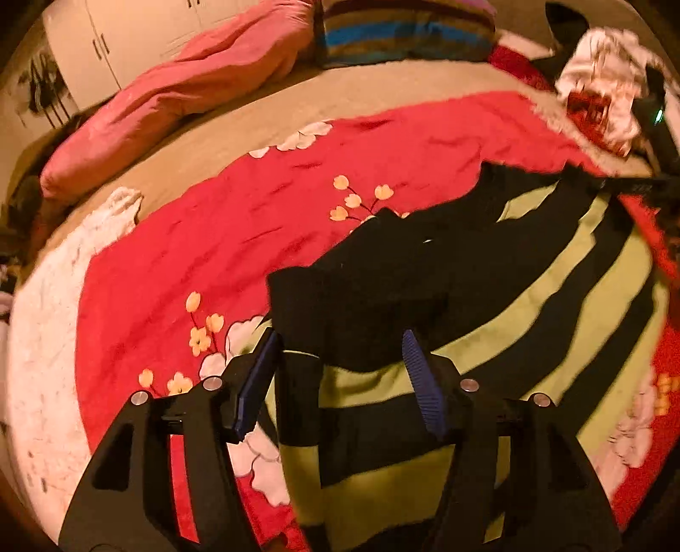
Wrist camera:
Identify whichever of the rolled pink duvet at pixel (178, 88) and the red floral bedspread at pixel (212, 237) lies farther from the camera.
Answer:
The rolled pink duvet.
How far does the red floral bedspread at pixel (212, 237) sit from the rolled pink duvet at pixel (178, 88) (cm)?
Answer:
44.9 cm.
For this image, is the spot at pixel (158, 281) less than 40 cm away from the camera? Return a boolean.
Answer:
True
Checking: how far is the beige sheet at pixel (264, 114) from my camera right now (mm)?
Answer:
425 mm.
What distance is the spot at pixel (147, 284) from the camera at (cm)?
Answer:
21.9 cm.
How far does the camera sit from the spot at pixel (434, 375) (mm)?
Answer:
80 mm.
